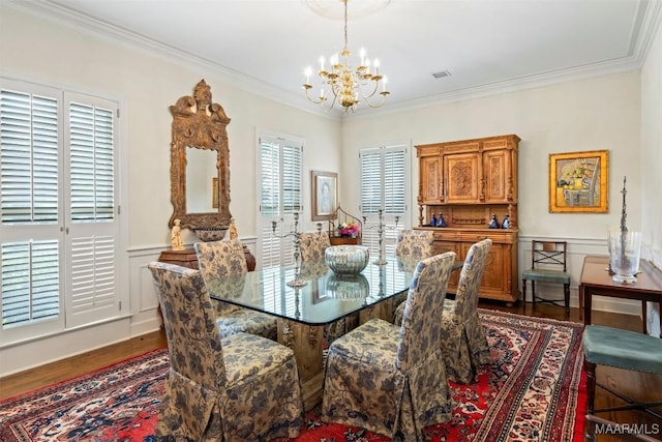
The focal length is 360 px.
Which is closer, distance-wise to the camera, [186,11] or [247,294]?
[247,294]

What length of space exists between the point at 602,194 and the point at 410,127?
2785 mm

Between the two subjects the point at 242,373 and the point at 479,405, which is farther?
the point at 479,405

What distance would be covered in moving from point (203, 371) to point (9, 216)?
7.76ft

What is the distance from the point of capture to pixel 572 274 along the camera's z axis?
15.1ft

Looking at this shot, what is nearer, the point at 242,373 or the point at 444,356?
the point at 242,373

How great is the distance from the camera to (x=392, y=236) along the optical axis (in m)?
5.98

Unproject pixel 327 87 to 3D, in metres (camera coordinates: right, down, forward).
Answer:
(-0.05, -1.92, 5.12)

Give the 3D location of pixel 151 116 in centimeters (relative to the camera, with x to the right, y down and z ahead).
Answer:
(-190, -111, 377)

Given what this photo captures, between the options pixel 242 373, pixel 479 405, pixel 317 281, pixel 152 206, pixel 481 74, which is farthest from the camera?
pixel 481 74

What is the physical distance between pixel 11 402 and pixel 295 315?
6.92ft

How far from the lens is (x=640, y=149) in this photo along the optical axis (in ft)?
13.6

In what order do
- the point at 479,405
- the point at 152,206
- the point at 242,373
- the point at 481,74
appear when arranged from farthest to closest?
the point at 481,74
the point at 152,206
the point at 479,405
the point at 242,373

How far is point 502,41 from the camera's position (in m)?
3.71

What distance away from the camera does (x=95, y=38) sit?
333cm

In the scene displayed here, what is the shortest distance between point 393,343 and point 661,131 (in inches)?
116

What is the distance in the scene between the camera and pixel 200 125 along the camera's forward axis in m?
4.20

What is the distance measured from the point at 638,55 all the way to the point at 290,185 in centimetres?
454

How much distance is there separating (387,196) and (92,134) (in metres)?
4.22

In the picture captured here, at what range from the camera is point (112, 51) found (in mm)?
3449

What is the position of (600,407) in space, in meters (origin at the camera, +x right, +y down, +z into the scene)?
(1.73, 1.19, 2.28)

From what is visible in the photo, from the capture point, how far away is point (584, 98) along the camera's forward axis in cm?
448

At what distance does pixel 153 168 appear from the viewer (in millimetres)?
3793
